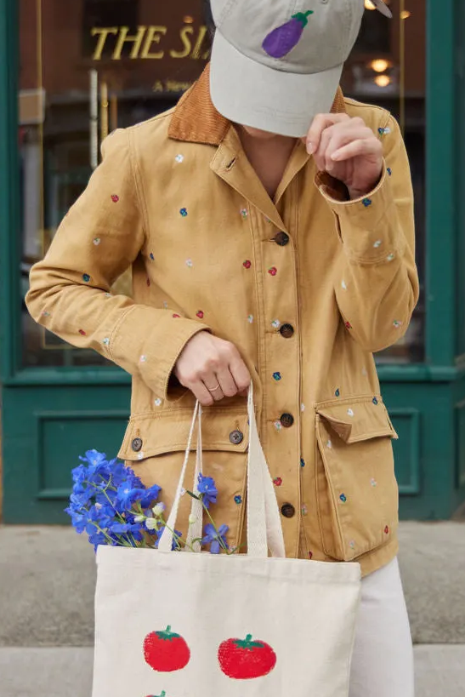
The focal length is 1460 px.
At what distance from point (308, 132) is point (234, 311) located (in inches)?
13.0

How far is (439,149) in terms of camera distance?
21.7ft

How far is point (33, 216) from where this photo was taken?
664 centimetres

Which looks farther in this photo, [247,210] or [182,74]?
[182,74]

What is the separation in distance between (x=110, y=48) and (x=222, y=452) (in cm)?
458

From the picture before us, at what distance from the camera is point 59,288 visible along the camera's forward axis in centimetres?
244

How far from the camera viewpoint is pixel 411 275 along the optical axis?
2365 mm

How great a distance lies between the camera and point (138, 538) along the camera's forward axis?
224cm

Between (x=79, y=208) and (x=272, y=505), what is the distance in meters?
0.60

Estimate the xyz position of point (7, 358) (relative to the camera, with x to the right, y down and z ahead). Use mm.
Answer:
(-1007, 46, 6543)

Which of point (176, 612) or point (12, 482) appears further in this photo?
point (12, 482)

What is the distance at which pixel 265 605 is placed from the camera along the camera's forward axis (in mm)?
2129

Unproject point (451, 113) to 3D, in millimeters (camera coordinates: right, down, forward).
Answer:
(995, -1064, 6603)

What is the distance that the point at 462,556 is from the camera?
5.95 meters

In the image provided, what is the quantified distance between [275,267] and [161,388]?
0.89ft

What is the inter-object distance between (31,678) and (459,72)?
3701mm

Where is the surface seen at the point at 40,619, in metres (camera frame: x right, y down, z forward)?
(-0.69, 0.97, 5.20)

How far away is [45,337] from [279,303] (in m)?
4.42

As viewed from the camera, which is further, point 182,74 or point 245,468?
point 182,74

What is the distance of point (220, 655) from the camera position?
2133 millimetres

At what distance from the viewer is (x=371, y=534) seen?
236cm
